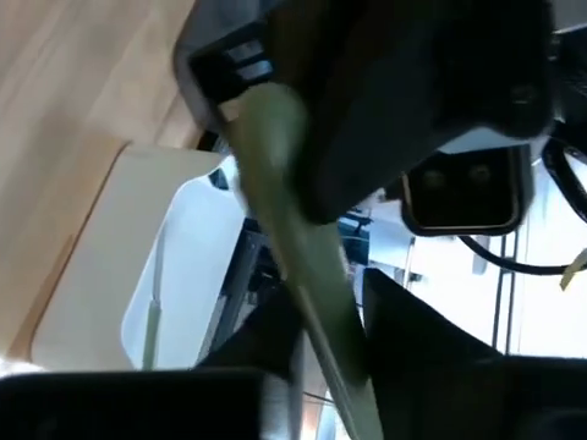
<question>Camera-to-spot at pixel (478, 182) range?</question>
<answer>15.7 centimeters</answer>
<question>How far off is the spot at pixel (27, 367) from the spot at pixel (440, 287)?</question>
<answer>324.9 centimeters</answer>
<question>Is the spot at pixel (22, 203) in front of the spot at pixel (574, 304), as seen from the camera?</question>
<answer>yep</answer>
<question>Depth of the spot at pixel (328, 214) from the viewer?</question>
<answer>6.9 centimeters</answer>
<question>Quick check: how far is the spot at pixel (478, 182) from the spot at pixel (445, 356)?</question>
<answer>11.5 centimeters</answer>
